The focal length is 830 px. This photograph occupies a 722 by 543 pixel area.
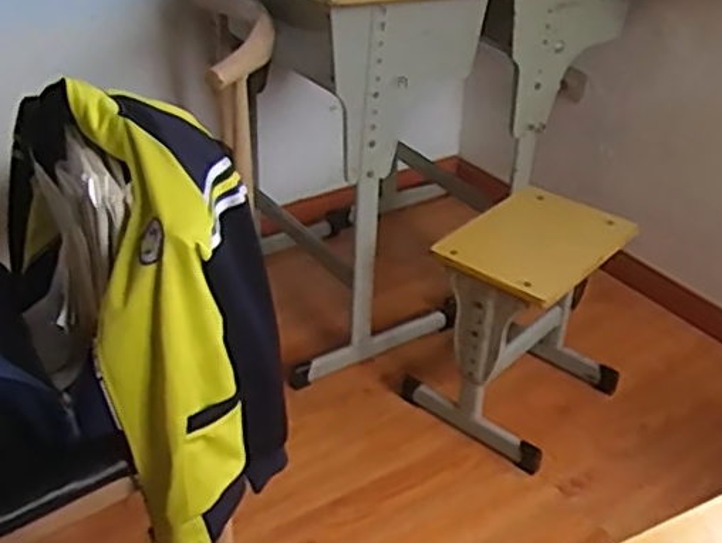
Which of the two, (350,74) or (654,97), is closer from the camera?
(350,74)

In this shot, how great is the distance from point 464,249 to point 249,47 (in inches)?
19.03

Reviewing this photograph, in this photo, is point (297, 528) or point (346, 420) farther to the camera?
point (346, 420)

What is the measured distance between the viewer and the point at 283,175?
207.2 cm

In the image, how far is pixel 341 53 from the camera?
1302 mm

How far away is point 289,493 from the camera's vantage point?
1431 millimetres

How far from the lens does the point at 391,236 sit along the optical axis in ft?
7.177

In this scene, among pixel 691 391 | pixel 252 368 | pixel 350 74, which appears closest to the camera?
pixel 252 368

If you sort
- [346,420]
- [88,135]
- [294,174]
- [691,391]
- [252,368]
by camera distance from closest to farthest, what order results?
[88,135] < [252,368] < [346,420] < [691,391] < [294,174]

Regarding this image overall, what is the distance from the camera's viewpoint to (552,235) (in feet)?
4.680

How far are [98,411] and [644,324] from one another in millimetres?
1352

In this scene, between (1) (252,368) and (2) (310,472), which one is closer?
(1) (252,368)

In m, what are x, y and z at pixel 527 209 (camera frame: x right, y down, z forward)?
(0.297, -0.110, 1.464)

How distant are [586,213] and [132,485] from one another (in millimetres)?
921

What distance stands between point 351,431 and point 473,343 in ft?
1.028

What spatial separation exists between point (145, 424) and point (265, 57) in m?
0.626

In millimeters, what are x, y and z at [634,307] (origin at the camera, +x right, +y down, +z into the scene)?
(631, 84, 1901)

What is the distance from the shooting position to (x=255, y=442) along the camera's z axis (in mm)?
1029

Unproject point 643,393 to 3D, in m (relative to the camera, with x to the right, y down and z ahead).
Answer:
(0.608, 0.262, 1.778)

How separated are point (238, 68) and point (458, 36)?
440mm

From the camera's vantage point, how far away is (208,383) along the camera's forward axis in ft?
2.983

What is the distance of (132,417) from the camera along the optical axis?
2.965 ft

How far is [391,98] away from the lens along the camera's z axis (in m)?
1.418
